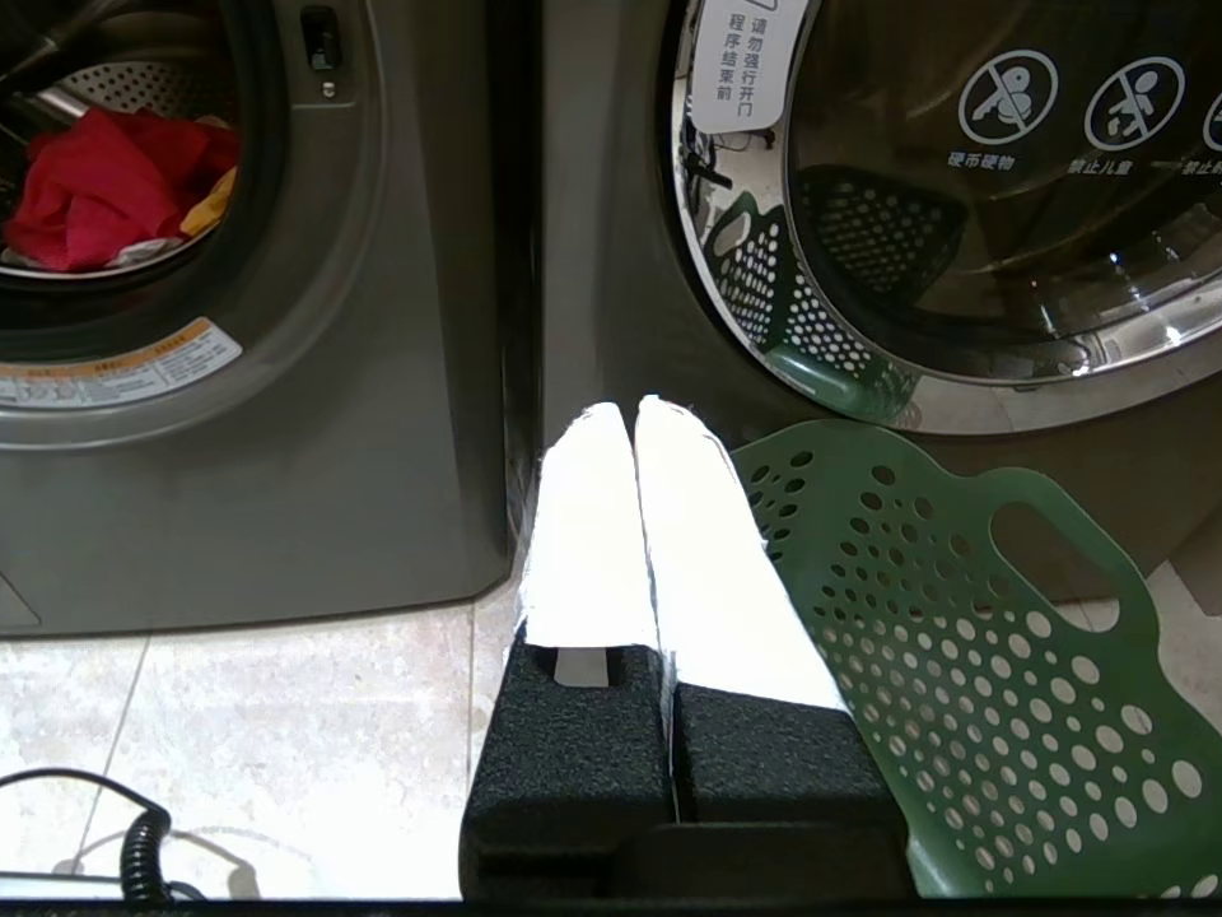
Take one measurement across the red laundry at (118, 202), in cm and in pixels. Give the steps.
True size: about 12.0 cm
Opposite edges: (107, 261), (136, 114)
Size in pixels = sqrt((136 - 107)^2 + (261 - 114)^2) = 150 px
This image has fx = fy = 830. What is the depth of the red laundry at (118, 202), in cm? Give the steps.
Distance = focal length * true size / size in pixels = 830 * 12.0 / 150 = 66.4 cm
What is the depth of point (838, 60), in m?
0.43
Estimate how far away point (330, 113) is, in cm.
49.8
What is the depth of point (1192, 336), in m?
0.57
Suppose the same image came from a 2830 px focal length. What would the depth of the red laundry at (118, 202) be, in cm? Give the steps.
Distance = focal length * true size / size in pixels = 2830 * 12.0 / 150 = 226.4 cm
